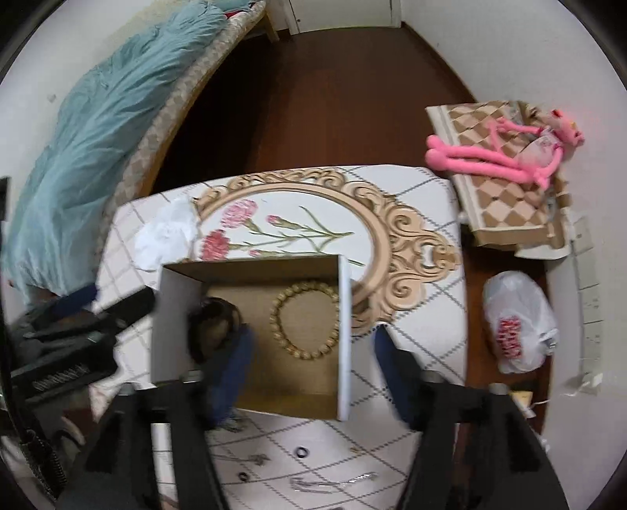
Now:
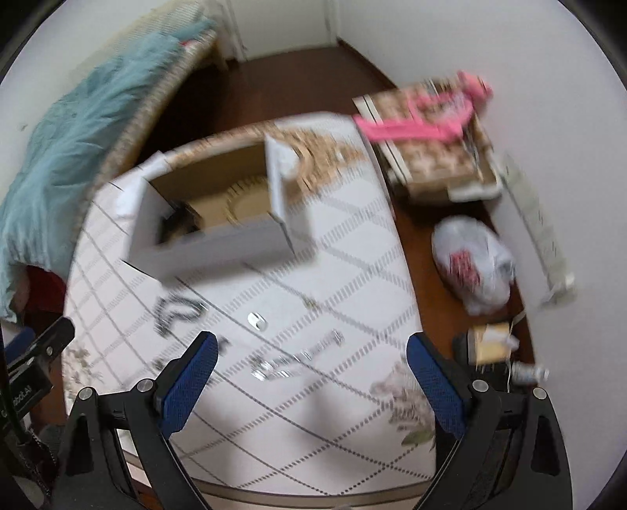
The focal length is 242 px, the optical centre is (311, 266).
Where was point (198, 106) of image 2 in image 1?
[245, 80]
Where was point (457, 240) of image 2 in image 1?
[512, 299]
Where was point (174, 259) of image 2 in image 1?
hidden
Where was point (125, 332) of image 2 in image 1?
hidden
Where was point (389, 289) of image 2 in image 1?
hidden
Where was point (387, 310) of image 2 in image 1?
hidden
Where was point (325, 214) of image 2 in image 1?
hidden
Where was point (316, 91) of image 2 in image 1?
[379, 80]
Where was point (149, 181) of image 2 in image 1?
[168, 267]
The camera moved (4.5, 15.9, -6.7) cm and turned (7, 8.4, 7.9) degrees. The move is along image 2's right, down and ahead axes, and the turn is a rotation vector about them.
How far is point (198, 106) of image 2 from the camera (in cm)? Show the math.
Same point in image 1: (245, 80)
Lens distortion: too large to triangulate
Estimated depth ≈ 125.6 cm
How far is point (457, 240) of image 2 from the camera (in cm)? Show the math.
Same point in image 1: (512, 299)
Lens distortion: too large to triangulate
Estimated depth ≈ 58.5 cm
